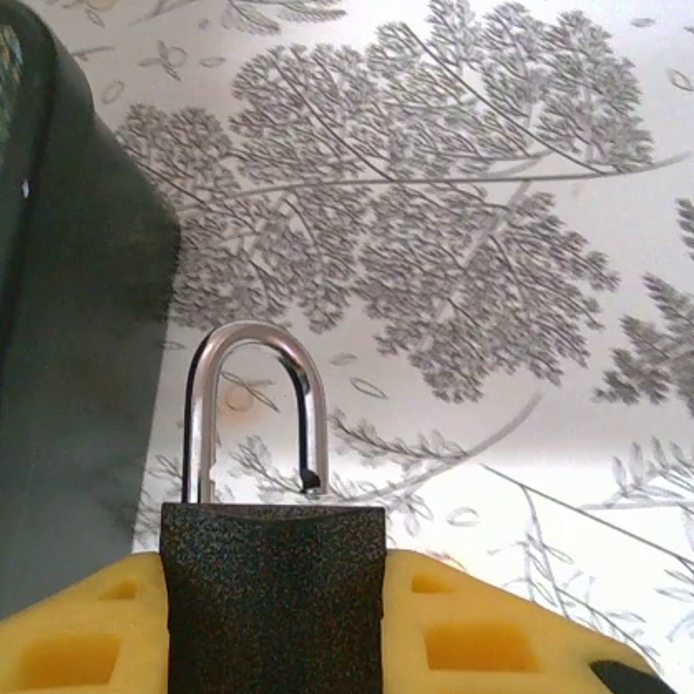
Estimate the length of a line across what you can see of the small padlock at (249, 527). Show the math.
True size ≈ 3.0 cm
Endpoints: (161, 527), (384, 527)
Apparent size = 384 - 161 = 223 px
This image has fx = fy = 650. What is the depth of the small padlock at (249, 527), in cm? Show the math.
Distance from the camera = focal length * true size / apparent size = 650 * 3.0 / 223 = 8.7 cm
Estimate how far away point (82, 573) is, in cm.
13.2
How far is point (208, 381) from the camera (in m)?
0.11
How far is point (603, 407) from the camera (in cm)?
15.7
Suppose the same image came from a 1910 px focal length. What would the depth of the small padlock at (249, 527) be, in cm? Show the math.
Distance from the camera = focal length * true size / apparent size = 1910 * 3.0 / 223 = 25.7 cm
